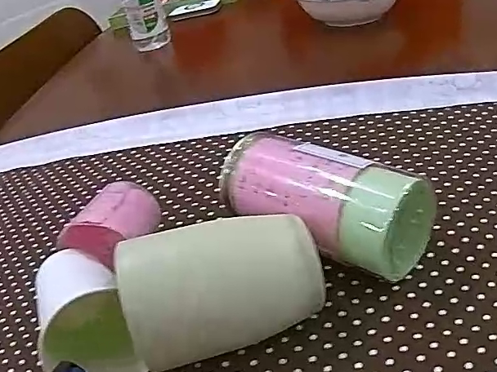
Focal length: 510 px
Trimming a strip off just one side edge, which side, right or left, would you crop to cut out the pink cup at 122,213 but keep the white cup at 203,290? Left
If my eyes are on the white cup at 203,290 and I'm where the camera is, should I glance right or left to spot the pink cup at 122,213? Left
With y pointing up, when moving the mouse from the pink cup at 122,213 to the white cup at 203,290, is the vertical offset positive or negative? Negative
